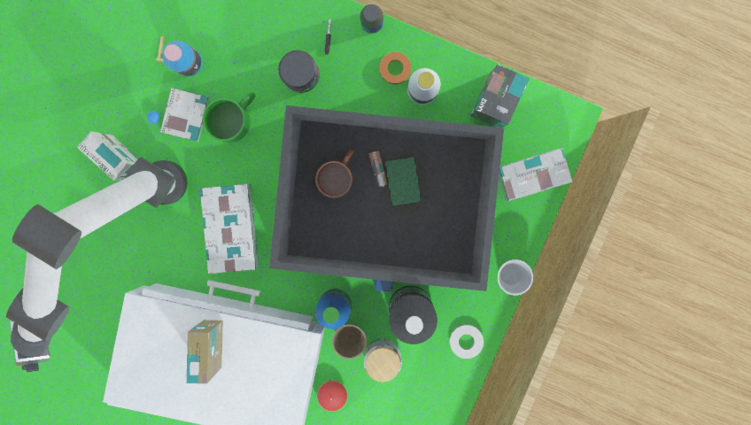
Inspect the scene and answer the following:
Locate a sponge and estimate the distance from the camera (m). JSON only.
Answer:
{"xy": [403, 181], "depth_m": 2.310}

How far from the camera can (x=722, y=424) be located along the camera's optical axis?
3100 millimetres

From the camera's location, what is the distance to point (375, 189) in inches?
92.24

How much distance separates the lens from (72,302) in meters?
2.357

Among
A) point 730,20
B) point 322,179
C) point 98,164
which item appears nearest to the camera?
point 98,164

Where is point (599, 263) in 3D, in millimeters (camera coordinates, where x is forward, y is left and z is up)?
(3092, -594, -135)

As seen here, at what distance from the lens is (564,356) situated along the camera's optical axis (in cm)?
309.9

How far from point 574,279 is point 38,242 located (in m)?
0.988

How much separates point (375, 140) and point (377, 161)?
0.048 m

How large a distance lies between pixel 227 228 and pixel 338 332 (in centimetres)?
30.1

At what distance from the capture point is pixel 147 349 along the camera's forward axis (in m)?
2.188

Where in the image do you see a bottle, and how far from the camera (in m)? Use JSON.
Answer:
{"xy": [181, 58], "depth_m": 2.196}

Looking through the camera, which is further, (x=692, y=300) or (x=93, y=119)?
(x=692, y=300)

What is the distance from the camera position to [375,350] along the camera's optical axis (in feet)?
7.324

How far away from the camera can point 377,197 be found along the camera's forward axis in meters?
2.343

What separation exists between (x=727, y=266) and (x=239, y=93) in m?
1.470

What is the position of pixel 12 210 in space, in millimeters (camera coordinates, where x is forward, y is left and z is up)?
(2353, 733, 4)

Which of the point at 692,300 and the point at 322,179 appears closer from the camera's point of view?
the point at 322,179

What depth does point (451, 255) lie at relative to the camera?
7.693 feet
